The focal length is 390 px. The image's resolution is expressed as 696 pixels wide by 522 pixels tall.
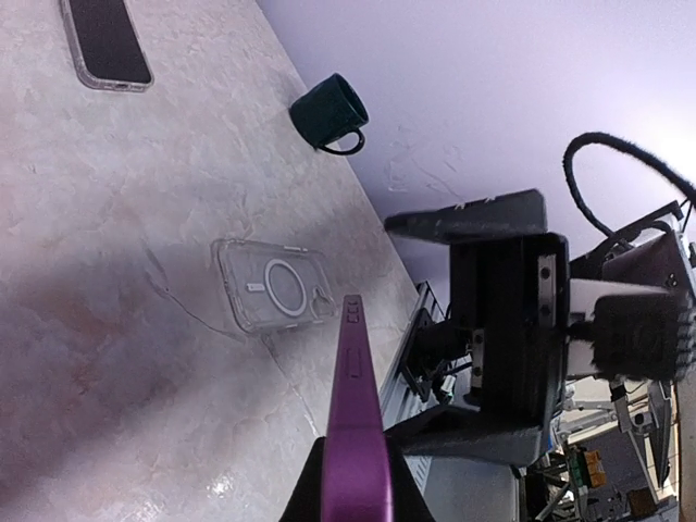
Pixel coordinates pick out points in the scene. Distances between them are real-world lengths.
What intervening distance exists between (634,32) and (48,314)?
905 millimetres

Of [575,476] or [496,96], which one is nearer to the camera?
[496,96]

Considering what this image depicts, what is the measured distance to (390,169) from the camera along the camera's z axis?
0.721 meters

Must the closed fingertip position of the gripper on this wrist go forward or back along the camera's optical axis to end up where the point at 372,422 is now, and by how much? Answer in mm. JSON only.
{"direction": "back", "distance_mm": 19}

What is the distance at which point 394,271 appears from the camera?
2.054 ft

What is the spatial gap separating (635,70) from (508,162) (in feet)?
1.093

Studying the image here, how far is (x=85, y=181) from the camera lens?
196mm

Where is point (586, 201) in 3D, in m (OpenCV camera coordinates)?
(0.446, -0.113, 0.622)

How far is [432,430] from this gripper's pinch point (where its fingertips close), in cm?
7.6

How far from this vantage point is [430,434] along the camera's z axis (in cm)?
15.2

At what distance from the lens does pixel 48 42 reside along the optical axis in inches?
7.44

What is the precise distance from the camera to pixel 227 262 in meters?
0.289

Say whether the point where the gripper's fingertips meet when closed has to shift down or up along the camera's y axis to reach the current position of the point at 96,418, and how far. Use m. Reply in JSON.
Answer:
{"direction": "down", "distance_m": 0.026}

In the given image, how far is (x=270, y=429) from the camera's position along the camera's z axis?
0.819ft

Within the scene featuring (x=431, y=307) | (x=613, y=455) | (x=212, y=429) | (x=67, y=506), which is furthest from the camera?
(x=613, y=455)

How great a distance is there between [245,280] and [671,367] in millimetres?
282

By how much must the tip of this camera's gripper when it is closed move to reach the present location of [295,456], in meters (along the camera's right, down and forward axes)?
(-0.041, 0.092, 0.163)

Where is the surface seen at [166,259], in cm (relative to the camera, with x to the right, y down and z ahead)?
(-12.1, -0.2, 23.6)

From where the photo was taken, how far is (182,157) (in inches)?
11.34

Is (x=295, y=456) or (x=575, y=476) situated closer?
(x=295, y=456)

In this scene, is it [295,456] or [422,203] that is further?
[422,203]

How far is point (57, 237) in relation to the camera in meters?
0.168

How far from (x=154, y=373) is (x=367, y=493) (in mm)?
176

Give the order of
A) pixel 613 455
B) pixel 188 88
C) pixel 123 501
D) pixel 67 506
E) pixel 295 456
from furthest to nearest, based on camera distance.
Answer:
pixel 613 455, pixel 188 88, pixel 295 456, pixel 123 501, pixel 67 506

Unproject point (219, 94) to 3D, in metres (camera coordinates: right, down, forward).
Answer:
(-0.143, -0.184, 0.379)

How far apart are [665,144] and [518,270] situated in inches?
26.20

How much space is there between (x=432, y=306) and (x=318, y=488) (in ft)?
2.250
